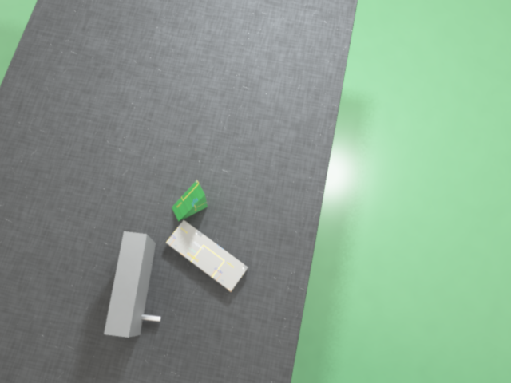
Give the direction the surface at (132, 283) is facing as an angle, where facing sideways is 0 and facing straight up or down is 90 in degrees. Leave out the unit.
90
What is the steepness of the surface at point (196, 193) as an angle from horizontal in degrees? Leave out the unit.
54
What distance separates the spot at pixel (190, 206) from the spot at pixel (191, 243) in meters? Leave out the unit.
0.090
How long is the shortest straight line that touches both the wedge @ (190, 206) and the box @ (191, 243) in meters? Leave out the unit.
0.008
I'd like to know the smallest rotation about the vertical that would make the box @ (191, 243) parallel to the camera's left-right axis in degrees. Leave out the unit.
35
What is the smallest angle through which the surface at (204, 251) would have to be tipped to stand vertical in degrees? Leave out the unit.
90
